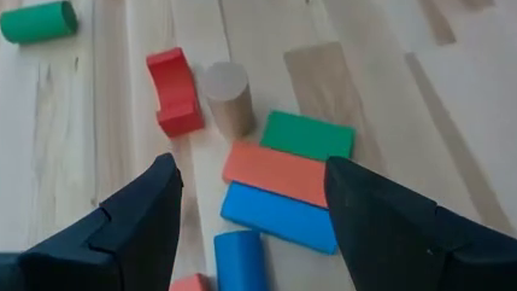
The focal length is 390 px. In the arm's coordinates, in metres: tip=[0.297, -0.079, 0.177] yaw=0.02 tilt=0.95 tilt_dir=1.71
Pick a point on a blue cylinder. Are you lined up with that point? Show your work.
Blue cylinder: pixel (239, 273)
Spot straight below the gripper: (278, 284)
Gap right in the image ≈ -0.021 m
Gap up in the image ≈ 0.001 m
Image right, in the arm's axes = (cos(yaw), sin(yaw)) = (cos(0.02), sin(0.02)) = (1.000, 0.020)
Image up, in the arm's axes = (-sin(yaw), cos(yaw)) = (-0.020, 1.000)
Move = gap right · image right + gap up · image up = -0.021 · (1.000, 0.020) + 0.001 · (-0.020, 1.000) = (-0.021, 0.001) m
New position = tip + move = (0.297, -0.079) + (-0.021, 0.001) = (0.276, -0.078) m
Distance to move = √((-0.021)² + 0.001²) = 0.021 m
Lined up (within 0.02 m)? 0.021 ≥ 0.02, so no
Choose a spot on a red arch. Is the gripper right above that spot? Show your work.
Red arch: pixel (174, 92)
Spot straight below the gripper: (278, 284)
Gap right in the image ≈ -0.068 m
Gap up in the image ≈ 0.139 m
Image right, in the arm's axes = (cos(yaw), sin(yaw)) = (cos(0.02), sin(0.02)) = (1.000, 0.020)
Image up, in the arm's axes = (-sin(yaw), cos(yaw)) = (-0.020, 1.000)
Move = gap right · image right + gap up · image up = -0.068 · (1.000, 0.020) + 0.139 · (-0.020, 1.000) = (-0.071, 0.138) m
New position = tip + move = (0.297, -0.079) + (-0.071, 0.138) = (0.226, 0.059) m
Distance to move = √((-0.071)² + 0.138²) = 0.155 m
Lined up (within 0.02 m)? 0.155 ≥ 0.02, so no
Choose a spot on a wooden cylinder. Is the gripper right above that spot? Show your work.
Wooden cylinder: pixel (228, 98)
Spot straight below the gripper: (278, 284)
Gap right in the image ≈ -0.019 m
Gap up in the image ≈ 0.096 m
Image right, in the arm's axes = (cos(yaw), sin(yaw)) = (cos(0.02), sin(0.02)) = (1.000, 0.020)
Image up, in the arm's axes = (-sin(yaw), cos(yaw)) = (-0.020, 1.000)
Move = gap right · image right + gap up · image up = -0.019 · (1.000, 0.020) + 0.096 · (-0.020, 1.000) = (-0.021, 0.096) m
New position = tip + move = (0.297, -0.079) + (-0.021, 0.096) = (0.276, 0.017) m
Distance to move = √((-0.021)² + 0.096²) = 0.098 m
Lined up (within 0.02 m)? 0.098 ≥ 0.02, so no
